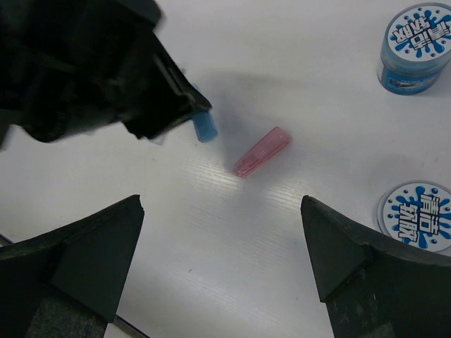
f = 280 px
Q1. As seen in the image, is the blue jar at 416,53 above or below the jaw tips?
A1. above

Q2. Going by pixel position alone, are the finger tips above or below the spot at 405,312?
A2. above

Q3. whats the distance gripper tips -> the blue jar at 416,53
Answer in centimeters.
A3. 24.4

